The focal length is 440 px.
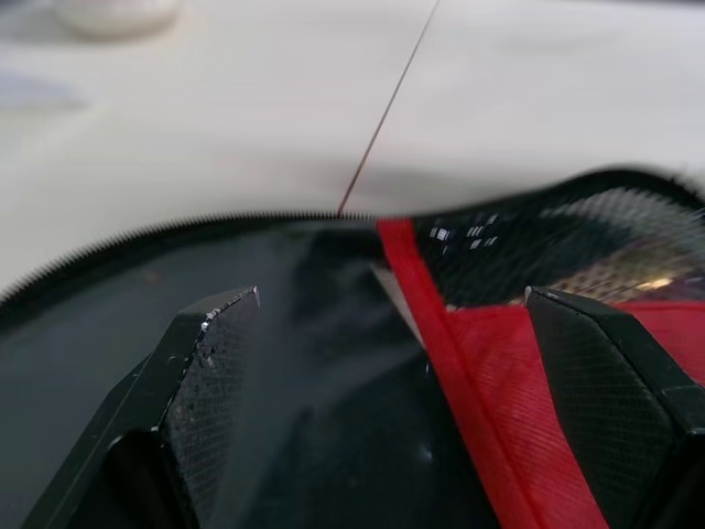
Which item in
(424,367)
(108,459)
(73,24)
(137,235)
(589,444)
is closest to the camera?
(108,459)

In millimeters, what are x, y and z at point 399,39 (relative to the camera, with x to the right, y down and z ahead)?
(41, -202, 380)

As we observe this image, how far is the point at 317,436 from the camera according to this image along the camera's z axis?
12.6 cm

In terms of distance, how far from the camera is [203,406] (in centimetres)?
6.9

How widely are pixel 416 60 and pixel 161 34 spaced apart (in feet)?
0.749

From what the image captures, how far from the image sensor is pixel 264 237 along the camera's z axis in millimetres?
182

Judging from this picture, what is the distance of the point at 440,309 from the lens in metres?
0.158

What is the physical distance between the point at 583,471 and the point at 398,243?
0.379 feet

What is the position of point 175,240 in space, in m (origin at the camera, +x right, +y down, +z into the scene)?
(-0.073, -0.011, 0.178)

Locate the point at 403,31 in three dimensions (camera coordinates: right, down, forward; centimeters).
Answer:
(4.7, -21.7, 39.4)

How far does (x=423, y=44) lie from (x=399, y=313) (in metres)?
0.300

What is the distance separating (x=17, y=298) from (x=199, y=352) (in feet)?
0.439

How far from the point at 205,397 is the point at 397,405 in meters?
0.077

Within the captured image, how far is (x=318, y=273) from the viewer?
17.1 centimetres

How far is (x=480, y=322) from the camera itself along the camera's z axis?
153 mm

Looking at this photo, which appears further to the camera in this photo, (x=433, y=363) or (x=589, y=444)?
(x=433, y=363)

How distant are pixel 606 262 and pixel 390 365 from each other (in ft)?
0.325

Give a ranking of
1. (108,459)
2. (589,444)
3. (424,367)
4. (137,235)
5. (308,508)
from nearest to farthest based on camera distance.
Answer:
(108,459) < (589,444) < (308,508) < (424,367) < (137,235)

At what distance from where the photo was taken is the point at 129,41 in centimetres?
37.0

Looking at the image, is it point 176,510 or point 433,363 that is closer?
point 176,510

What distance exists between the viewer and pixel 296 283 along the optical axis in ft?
0.549

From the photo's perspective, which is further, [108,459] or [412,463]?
[412,463]

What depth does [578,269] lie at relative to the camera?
0.557ft
